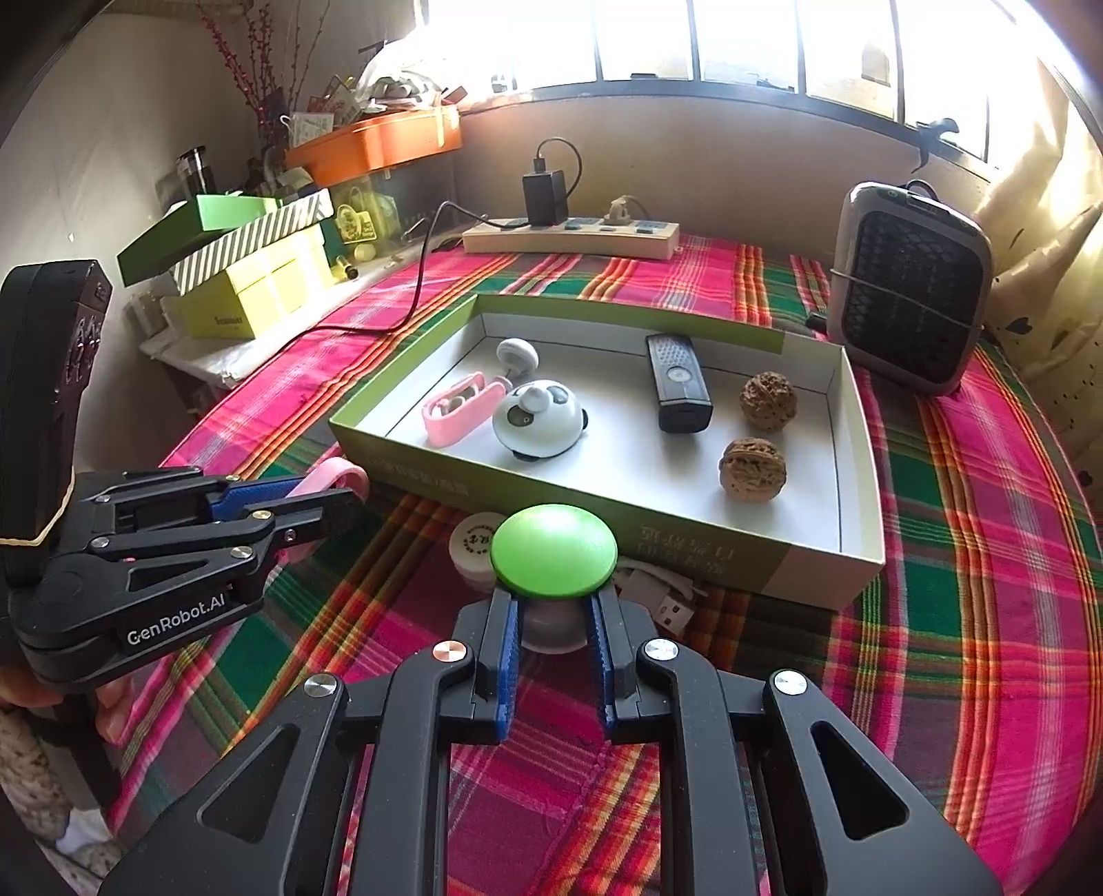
**Would a 0.07 m slot accommodate the green-capped knob widthwise? Answer yes or no.**
yes

**Camera distance of the orange bin in meters?**
0.405 m

**Checking: how far is the orange bin at pixel (385, 141) from the green-capped knob at pixel (553, 552) in meters?**
0.573 m

**Where along the depth axis is the green-capped knob, counting from the camera in meters?**
0.106 m

